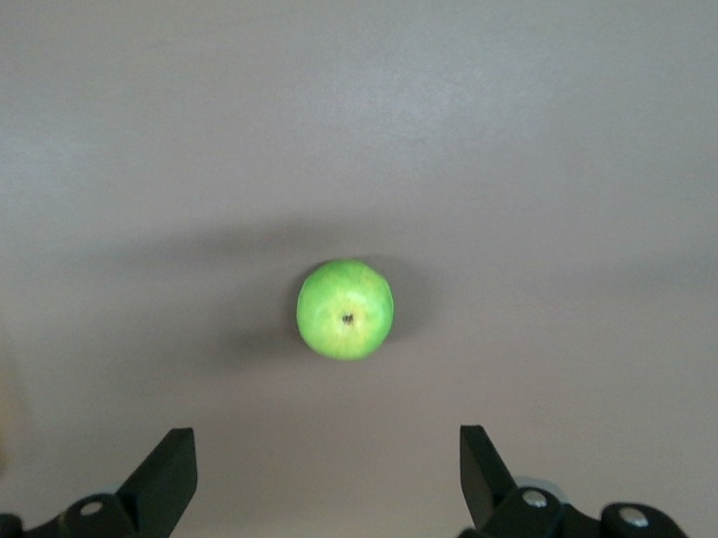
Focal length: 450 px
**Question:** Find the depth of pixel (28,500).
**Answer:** 0.441 meters

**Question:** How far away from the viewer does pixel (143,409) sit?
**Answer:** 0.416 meters

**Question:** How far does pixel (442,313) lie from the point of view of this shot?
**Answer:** 0.393 meters

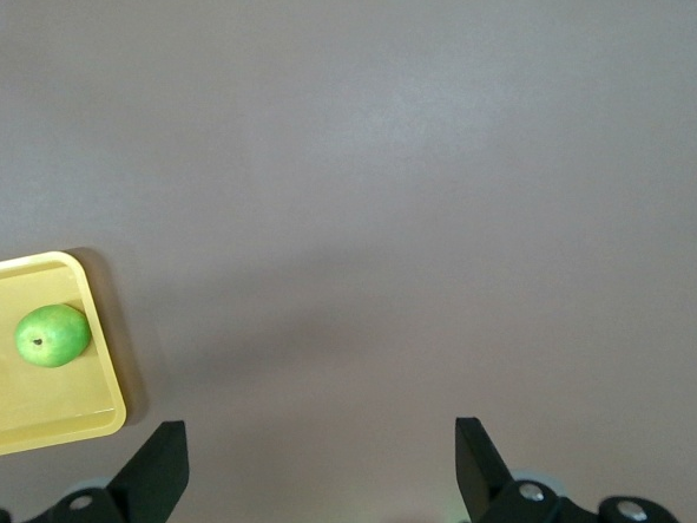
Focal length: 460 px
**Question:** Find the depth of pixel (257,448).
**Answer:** 0.660 meters

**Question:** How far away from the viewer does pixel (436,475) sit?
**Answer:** 0.662 meters

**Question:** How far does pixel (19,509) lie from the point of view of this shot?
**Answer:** 0.687 meters

